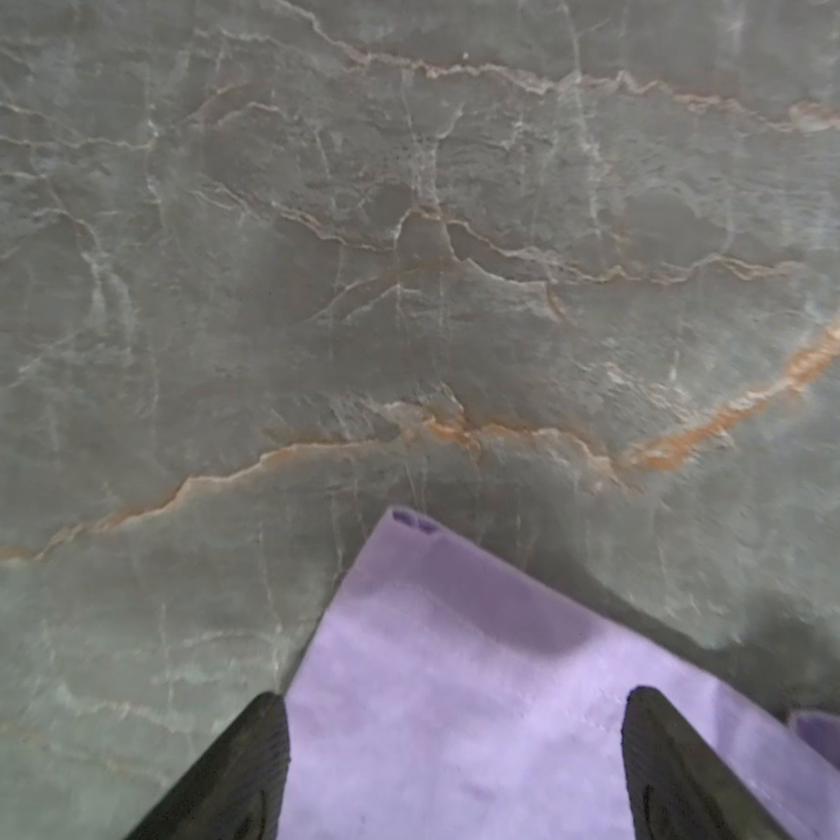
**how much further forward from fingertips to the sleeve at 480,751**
1.4 centimetres.

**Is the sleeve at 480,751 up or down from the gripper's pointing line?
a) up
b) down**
b) down

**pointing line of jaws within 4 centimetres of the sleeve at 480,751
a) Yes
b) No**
a) Yes

